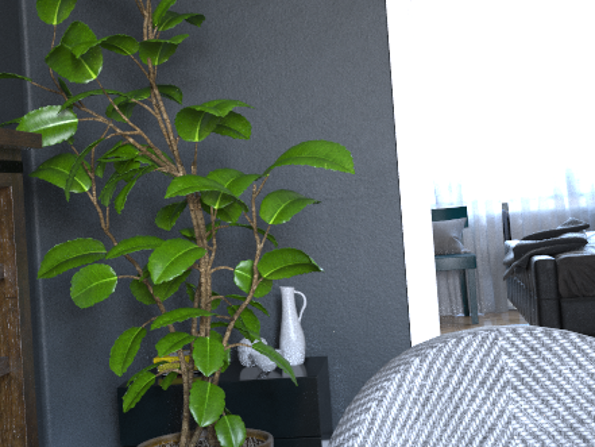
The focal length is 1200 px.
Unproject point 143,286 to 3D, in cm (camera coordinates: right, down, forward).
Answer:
(-47, 19, 365)

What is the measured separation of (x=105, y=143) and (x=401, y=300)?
1.23 m

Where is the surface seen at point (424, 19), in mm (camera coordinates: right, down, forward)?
(939, -1506, 8760)

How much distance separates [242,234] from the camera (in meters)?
4.39

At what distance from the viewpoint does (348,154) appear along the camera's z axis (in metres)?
3.05

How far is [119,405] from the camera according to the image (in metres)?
3.91

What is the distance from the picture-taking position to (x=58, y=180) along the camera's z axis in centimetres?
355

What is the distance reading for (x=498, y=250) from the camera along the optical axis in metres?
8.79

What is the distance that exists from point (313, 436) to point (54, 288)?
121cm

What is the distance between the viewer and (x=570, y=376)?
1244 mm

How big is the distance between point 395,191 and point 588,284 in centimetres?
212

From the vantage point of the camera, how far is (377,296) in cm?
435

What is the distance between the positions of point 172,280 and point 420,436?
7.38 feet

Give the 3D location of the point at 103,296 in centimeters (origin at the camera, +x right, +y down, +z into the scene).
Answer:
(-54, 20, 337)

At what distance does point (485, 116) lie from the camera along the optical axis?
8.75 m

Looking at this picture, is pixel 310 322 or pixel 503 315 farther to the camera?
pixel 503 315

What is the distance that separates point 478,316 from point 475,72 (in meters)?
1.78

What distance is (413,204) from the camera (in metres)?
4.28

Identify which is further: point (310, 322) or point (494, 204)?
point (494, 204)

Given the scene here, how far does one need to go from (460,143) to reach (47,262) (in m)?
5.66

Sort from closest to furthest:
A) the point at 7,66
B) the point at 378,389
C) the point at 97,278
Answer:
the point at 378,389
the point at 97,278
the point at 7,66

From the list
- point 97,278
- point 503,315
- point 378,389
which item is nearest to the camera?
point 378,389

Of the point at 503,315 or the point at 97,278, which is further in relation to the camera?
the point at 503,315
